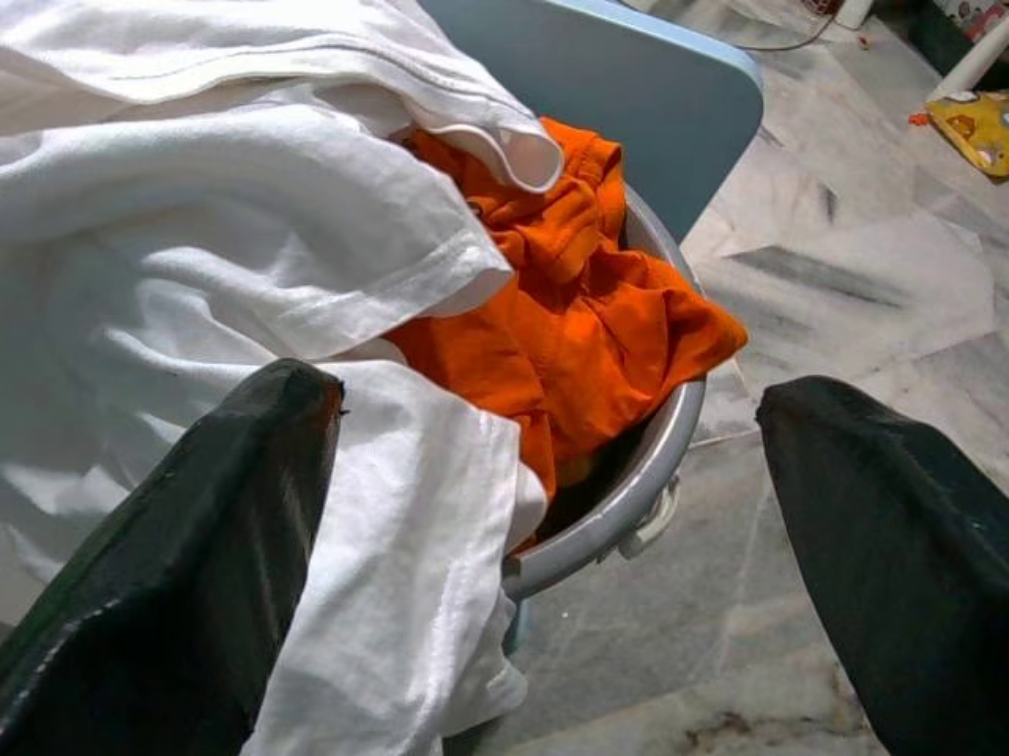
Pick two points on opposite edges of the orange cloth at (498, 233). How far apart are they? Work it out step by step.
Physical span ≈ 17.1 cm
Edges: (418, 132), (643, 418)
Span in pixels = √((643 - 418)² + (418 - 132)²) = 364 px
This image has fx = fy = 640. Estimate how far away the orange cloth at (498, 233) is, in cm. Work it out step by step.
Depth = focal length × physical span / span in pixels = 640 × 17.1 / 364 = 30.1 cm
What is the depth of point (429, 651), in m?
0.191
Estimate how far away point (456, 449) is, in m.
0.217
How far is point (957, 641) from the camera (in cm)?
6.0
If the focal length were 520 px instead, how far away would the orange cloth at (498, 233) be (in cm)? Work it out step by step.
Depth = focal length × physical span / span in pixels = 520 × 17.1 / 364 = 24.4 cm
